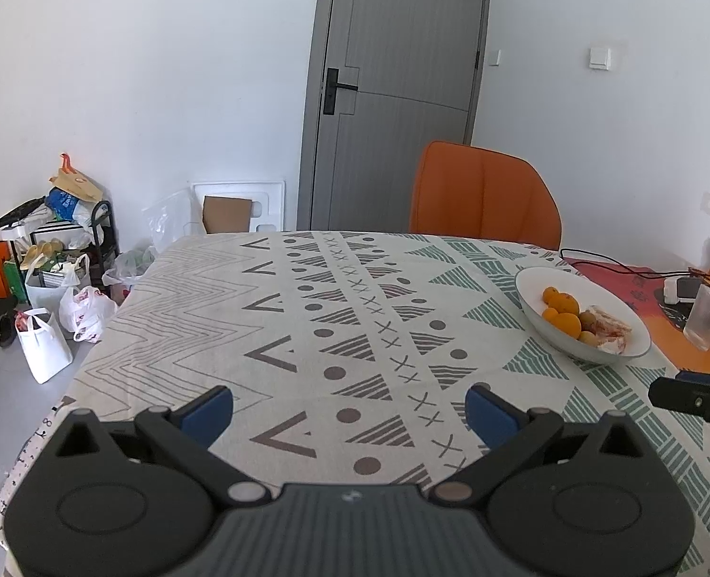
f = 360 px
(1) How far from the camera would you say the grey door @ <397, 107> is? Report lengths in m. Return JSON.
Solution: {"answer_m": 1.58}
(2) Which is the more faraway one, the bowl @ <535, 282> or the spot at <207, 307>? Return JSON.
Solution: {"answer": "bowl @ <535, 282>"}
(3) Between the bowl @ <535, 282> and the grey door @ <397, 107>, what's the distance? Report lengths in m. Return JSON.
Solution: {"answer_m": 1.45}
(4) What's the depth to the spot at <247, 219>? Report lengths in m. Return JSON.
Solution: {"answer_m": 1.64}
(5) From the camera's viewpoint, is the spot at <517, 73> closer in than the spot at <407, 403>? Return JSON.
Solution: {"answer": false}
